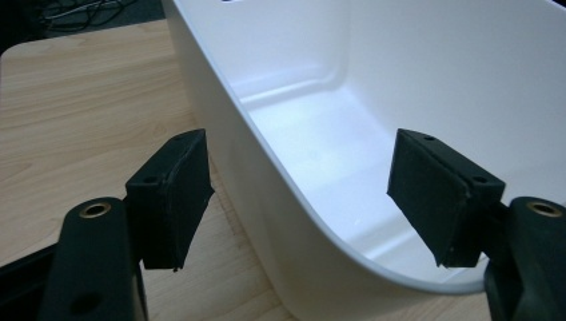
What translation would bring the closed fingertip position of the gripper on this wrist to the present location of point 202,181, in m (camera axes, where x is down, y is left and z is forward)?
(0.011, 0.031, -0.013)

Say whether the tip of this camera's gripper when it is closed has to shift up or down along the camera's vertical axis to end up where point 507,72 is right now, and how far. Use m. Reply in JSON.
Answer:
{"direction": "up", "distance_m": 0.060}

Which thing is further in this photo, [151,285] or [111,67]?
[111,67]

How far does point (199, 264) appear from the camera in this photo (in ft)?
0.665

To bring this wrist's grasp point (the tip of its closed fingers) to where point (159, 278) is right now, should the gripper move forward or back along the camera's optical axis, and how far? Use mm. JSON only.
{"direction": "forward", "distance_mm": 87}

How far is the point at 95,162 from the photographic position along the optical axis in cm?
24.2

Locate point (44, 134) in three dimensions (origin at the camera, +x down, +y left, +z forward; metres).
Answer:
(-0.023, 0.210, 0.253)

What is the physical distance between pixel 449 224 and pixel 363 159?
19.3 centimetres

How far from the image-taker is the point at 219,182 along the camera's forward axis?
9.48 inches

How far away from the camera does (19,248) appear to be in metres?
0.198

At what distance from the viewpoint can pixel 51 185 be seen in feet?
0.742

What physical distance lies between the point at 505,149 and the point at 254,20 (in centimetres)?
23.8

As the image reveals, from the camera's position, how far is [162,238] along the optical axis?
0.247 ft

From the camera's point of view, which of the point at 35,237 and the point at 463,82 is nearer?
the point at 35,237

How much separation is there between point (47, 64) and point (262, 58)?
9.01 inches

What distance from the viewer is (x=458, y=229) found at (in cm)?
7.7

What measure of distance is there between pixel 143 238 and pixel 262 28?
10.04 inches

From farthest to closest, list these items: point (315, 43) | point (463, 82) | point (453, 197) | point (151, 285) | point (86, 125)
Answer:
point (315, 43)
point (86, 125)
point (463, 82)
point (151, 285)
point (453, 197)

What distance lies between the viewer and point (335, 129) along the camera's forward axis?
0.944ft

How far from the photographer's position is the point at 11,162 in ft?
0.768

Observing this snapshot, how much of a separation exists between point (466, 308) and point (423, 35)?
217 millimetres

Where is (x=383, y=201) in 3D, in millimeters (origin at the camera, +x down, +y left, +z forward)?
(34, -85, 246)

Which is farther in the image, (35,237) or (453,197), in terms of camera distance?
(35,237)

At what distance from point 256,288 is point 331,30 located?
253 mm

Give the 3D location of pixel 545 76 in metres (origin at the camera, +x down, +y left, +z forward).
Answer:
(-0.057, -0.179, 0.197)

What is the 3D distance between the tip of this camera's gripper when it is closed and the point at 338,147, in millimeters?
174

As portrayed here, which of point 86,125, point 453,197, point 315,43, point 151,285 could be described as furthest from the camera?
point 315,43
